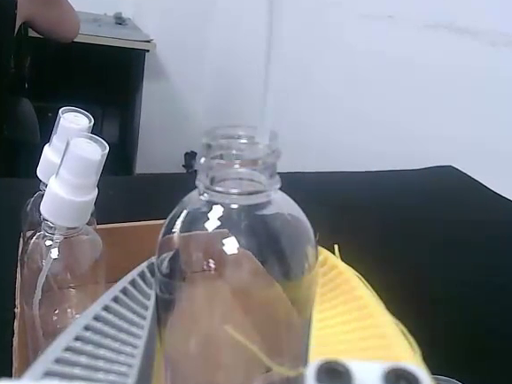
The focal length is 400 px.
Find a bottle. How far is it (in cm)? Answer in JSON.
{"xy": [237, 256], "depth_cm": 9.5}
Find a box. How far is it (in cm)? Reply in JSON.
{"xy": [129, 242], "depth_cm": 29.3}
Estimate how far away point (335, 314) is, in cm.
9.8
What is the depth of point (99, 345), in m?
0.088
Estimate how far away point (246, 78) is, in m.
1.430
